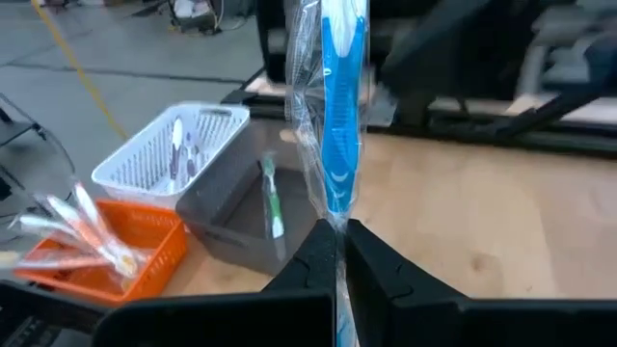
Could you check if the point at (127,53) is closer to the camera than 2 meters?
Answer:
No
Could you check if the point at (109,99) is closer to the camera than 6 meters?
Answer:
Yes
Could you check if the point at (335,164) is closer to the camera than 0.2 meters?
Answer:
Yes
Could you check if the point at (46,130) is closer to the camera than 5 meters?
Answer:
Yes
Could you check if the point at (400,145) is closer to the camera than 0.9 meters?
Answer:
Yes
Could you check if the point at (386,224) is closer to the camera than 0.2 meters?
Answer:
No
